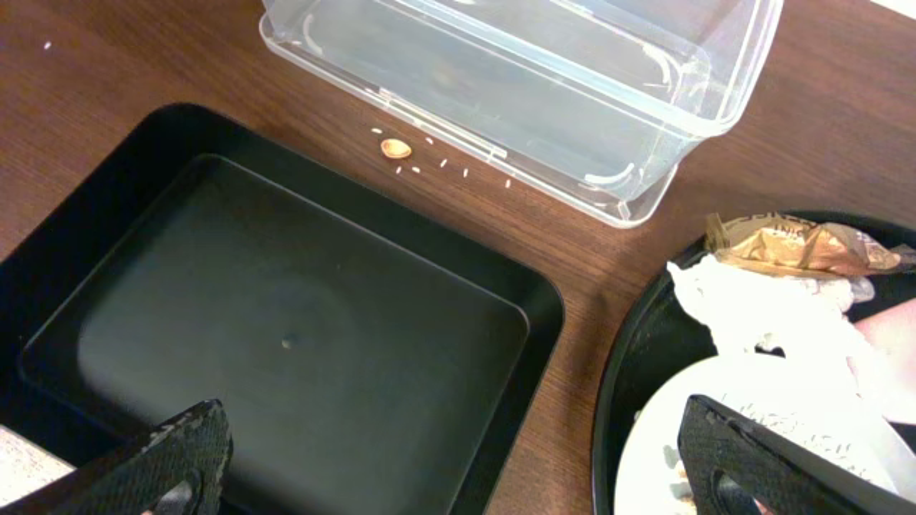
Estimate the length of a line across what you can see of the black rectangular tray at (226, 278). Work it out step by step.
True size ≈ 27.3 cm
Edges: (30, 236), (507, 453)
Size in the image = √((507 - 30)² + (453 - 236)²) = 524 px
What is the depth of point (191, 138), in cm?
29.6
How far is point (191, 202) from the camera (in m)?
0.296
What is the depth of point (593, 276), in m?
0.307
